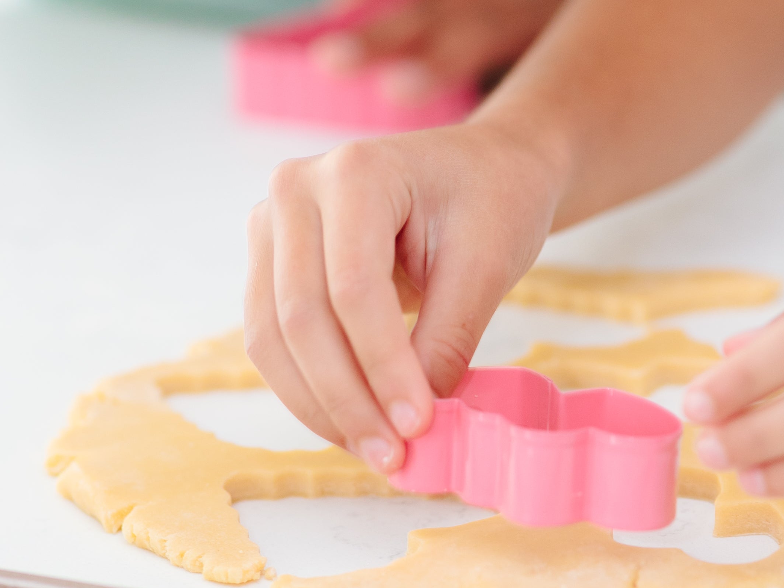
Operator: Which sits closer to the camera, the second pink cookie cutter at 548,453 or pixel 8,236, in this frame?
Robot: second pink cookie cutter at 548,453
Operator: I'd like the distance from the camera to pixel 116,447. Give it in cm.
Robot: 81.3
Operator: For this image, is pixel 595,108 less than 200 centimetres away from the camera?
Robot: yes
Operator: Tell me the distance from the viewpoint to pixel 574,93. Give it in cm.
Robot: 91.0
